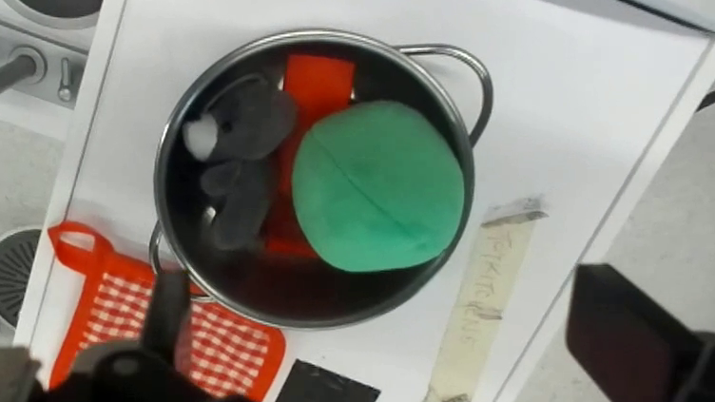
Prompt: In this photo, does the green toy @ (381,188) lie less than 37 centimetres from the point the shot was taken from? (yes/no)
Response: Yes

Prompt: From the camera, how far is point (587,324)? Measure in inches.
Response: Close to 6.4 inches.

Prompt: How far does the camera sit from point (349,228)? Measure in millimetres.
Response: It's 247 millimetres away.

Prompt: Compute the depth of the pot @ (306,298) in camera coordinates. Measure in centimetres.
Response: Close to 29.2 centimetres.

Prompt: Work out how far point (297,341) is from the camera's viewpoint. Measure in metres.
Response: Roughly 0.346 metres from the viewpoint.

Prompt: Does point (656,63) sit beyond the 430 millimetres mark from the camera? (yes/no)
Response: No

